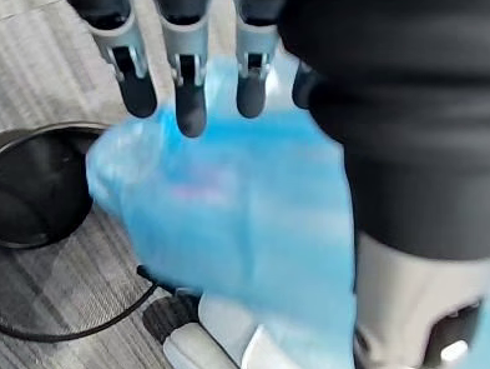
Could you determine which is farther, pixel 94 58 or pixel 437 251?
pixel 94 58

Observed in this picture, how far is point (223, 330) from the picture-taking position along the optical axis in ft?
1.707

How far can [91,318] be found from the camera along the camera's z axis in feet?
2.108

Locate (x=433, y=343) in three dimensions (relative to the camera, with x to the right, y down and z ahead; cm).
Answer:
(3.4, 2.9, 6.9)

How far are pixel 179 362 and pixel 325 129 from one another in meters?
0.550

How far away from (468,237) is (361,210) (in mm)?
15

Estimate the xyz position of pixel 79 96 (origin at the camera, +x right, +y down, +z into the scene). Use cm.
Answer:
(-25.0, -13.2, 56.2)

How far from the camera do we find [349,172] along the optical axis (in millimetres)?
64

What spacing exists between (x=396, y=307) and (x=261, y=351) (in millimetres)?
446

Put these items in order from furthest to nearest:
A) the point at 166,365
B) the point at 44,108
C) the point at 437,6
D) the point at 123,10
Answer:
the point at 166,365
the point at 44,108
the point at 123,10
the point at 437,6

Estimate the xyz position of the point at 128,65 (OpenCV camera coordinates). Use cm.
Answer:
(-4.7, -4.7, 15.0)

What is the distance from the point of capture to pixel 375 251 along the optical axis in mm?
65

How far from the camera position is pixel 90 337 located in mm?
644

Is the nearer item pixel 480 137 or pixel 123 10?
pixel 480 137

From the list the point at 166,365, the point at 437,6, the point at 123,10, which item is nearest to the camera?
the point at 437,6

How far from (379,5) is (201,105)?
131 millimetres

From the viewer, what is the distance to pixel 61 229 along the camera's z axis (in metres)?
0.567

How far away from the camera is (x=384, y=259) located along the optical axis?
0.064 meters

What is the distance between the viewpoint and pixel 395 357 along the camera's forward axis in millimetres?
73

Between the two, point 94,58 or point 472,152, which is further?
point 94,58

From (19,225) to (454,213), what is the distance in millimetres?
598

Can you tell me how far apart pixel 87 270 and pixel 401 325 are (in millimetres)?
640

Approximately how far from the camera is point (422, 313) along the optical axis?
6.6 centimetres
